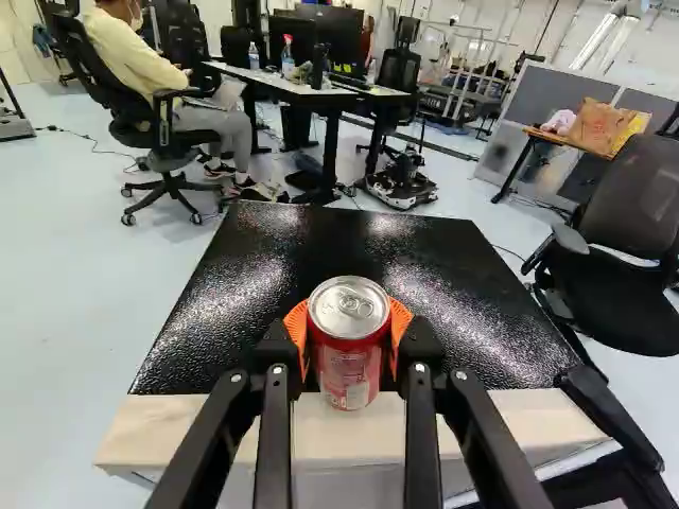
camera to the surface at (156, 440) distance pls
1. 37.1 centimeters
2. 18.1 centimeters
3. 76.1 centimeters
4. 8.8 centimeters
2
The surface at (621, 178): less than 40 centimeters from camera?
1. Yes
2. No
2
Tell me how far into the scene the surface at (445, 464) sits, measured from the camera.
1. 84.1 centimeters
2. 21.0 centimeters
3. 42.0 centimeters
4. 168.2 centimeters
2
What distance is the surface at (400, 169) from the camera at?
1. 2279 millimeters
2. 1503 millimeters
1
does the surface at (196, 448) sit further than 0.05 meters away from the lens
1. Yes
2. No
1
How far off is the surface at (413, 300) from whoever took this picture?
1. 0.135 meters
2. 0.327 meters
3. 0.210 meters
2
